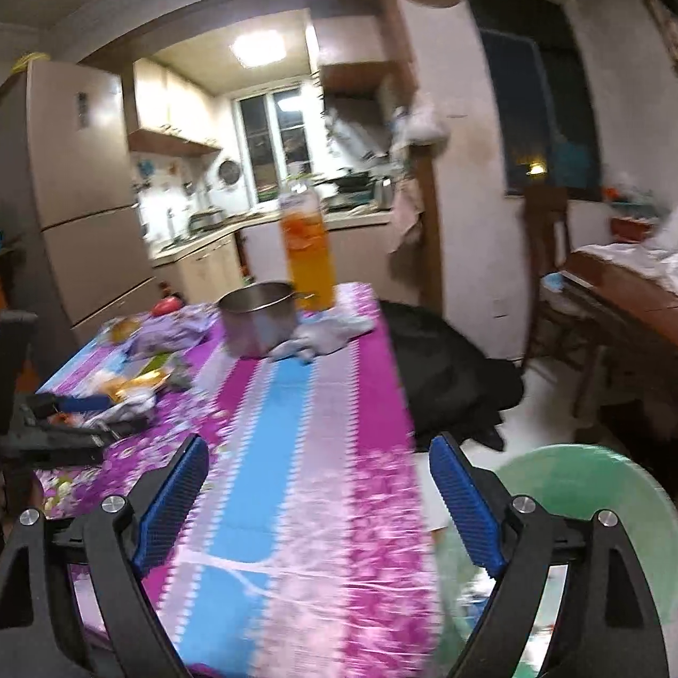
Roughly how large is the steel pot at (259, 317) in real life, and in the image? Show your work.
Physical size ≈ 12.1 cm
Opposite edges: (224, 327), (297, 312)
Size in pixels = √((297 - 224)² + (327 - 312)²) = 75 px
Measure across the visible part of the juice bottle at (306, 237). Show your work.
Physical size ≈ 8.5 cm
Opposite edges: (284, 242), (327, 233)
Size in pixels = √((327 - 284)² + (242 - 233)²) = 44 px
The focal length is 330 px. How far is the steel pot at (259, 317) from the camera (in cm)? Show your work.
Distance from the camera = focal length × physical size / size in pixels = 330 × 12.1 / 75 = 53.2 cm
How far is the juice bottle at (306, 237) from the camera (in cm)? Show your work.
Distance from the camera = focal length × physical size / size in pixels = 330 × 8.5 / 44 = 63.8 cm
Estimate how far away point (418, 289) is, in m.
1.718
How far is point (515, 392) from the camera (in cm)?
134.3
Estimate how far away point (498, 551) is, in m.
0.060
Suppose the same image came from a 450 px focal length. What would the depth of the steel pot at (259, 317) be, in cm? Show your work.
Distance from the camera = focal length × physical size / size in pixels = 450 × 12.1 / 75 = 72.6 cm
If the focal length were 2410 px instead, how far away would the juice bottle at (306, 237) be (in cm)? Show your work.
Distance from the camera = focal length × physical size / size in pixels = 2410 × 8.5 / 44 = 465.6 cm
